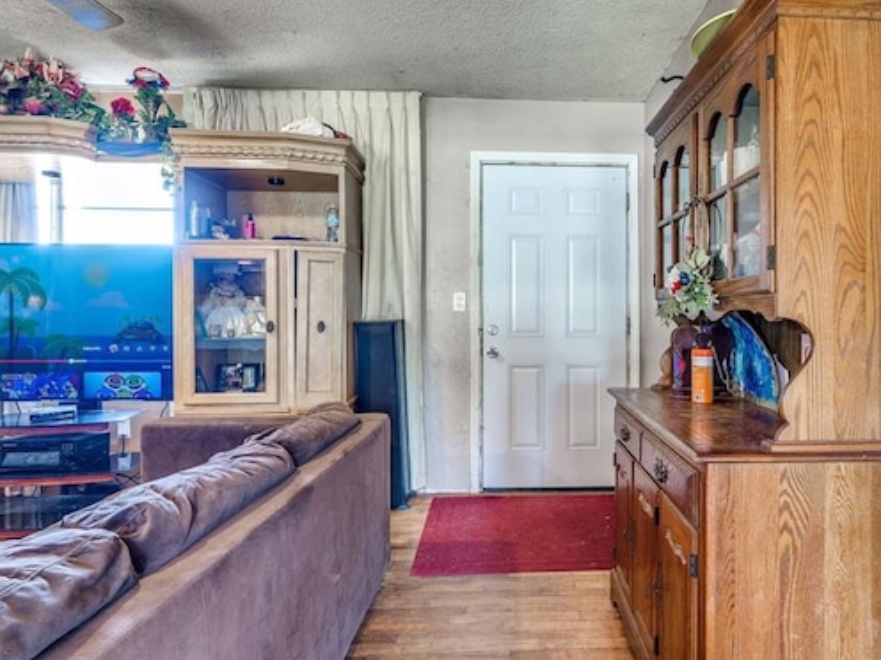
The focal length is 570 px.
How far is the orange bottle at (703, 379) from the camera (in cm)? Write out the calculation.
Endpoints: (702, 347), (702, 404)
Real size ≈ 18.9 cm
Size in the image = 404 − 347 = 57 px
Distance = focal length × real size / size in the image = 570 × 18.9 / 57 = 189.0 cm
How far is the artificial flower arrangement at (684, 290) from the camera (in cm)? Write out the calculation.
Endpoints: (694, 247), (693, 321)
Real size ≈ 22.1 cm
Size in the image = √((694 − 693)² + (321 − 247)²) = 74 px
Distance = focal length × real size / size in the image = 570 × 22.1 / 74 = 170.2 cm
